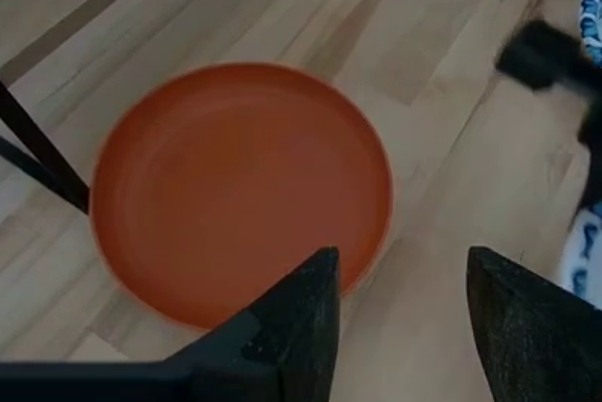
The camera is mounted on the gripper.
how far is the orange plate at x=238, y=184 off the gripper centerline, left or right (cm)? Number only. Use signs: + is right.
-10.2
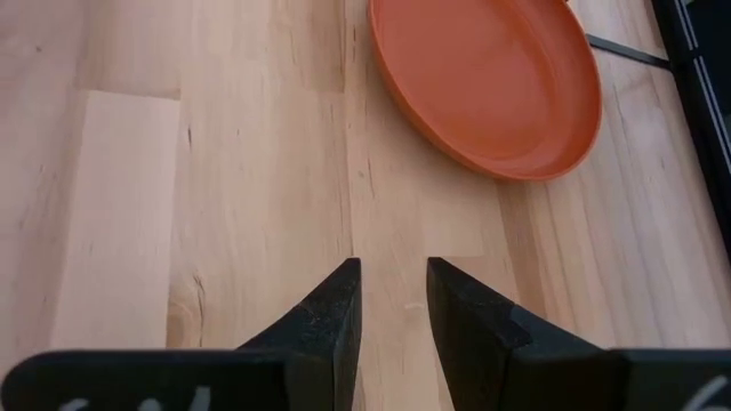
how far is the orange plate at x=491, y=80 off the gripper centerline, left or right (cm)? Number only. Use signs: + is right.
8.5
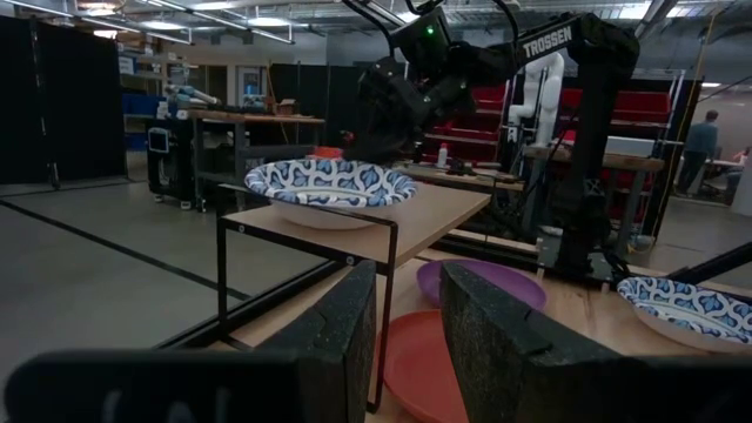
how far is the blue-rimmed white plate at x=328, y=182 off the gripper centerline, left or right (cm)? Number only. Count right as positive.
-7.5
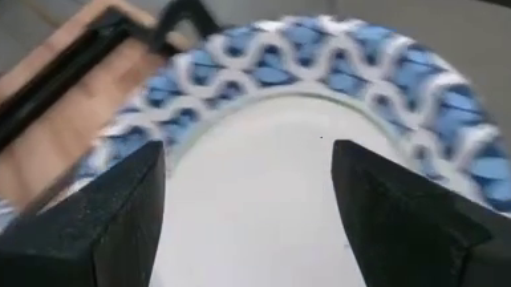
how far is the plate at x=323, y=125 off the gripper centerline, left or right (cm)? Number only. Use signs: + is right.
4.3
